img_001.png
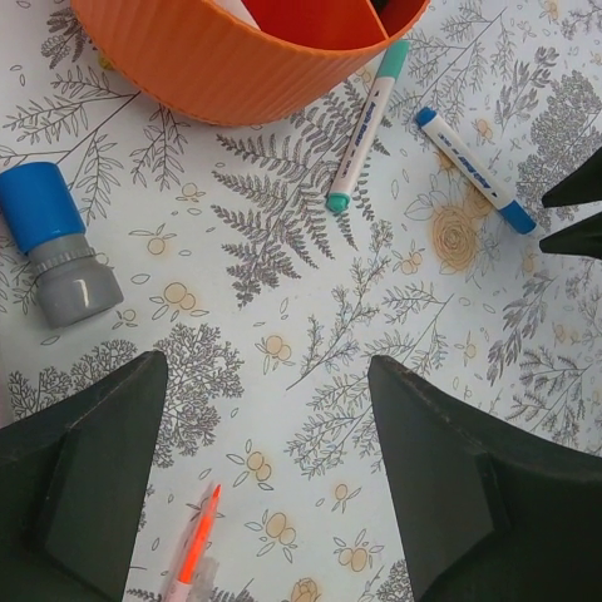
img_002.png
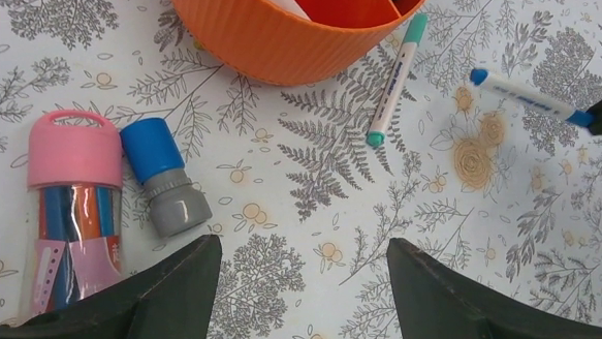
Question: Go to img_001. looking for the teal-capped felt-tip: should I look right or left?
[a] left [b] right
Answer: b

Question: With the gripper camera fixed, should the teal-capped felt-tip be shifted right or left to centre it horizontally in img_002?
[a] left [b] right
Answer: a

